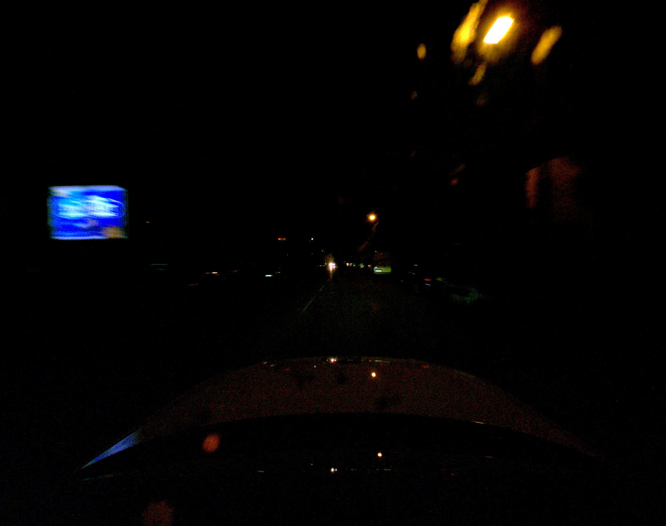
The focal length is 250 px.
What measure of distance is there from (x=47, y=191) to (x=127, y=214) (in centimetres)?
483

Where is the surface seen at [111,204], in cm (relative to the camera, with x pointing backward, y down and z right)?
(-1213, -276, -1102)

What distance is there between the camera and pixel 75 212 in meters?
12.2

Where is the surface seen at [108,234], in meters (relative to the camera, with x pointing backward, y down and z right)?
(-12.13, -1.29, -11.16)

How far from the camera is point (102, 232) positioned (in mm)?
12150

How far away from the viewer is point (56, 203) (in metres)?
12.2

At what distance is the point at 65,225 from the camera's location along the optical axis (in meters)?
12.2

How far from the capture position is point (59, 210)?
478 inches

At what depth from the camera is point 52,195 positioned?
1212 centimetres

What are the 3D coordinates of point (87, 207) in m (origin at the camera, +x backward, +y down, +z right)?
(-12.15, -2.61, -12.19)

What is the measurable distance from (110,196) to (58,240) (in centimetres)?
321

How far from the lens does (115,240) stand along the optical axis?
39.3 feet

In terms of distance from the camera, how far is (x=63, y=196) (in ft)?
40.1

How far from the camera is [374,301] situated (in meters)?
9.40
